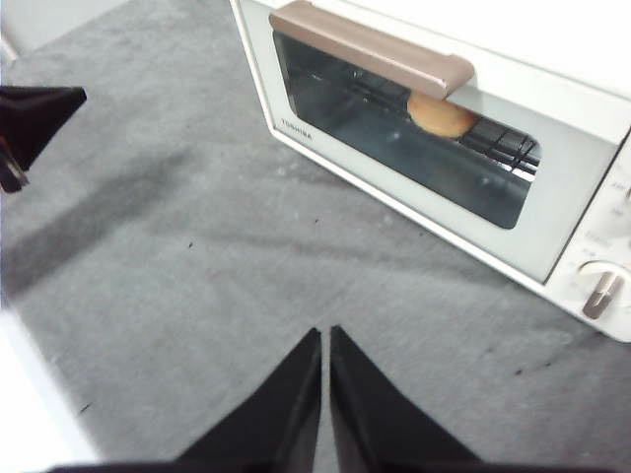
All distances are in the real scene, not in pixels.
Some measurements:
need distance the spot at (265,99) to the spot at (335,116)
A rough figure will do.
About 8 cm
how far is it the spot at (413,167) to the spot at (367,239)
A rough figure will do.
About 8 cm
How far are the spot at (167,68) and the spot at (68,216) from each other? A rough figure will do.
About 25 cm
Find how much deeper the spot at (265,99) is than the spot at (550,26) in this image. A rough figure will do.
About 20 cm
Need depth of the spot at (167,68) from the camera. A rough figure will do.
About 60 cm
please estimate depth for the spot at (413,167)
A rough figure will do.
About 42 cm
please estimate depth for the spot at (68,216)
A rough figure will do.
About 47 cm
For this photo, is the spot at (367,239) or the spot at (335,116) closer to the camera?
The spot at (367,239)
